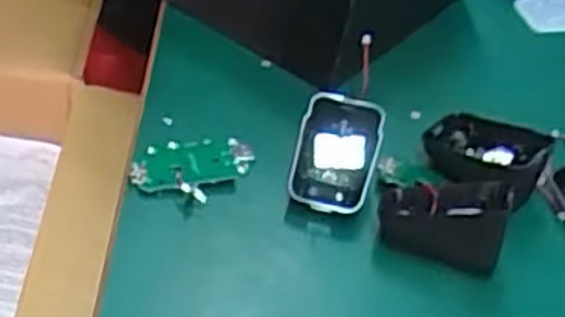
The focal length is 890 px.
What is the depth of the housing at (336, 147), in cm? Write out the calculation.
Edges: (349, 97), (322, 213)
Actual size ≈ 7.0 cm
Size in pixels = √((349 - 322)² + (213 - 97)²) = 119 px
Distance = focal length × actual size / size in pixels = 890 × 7.0 / 119 = 52.4 cm
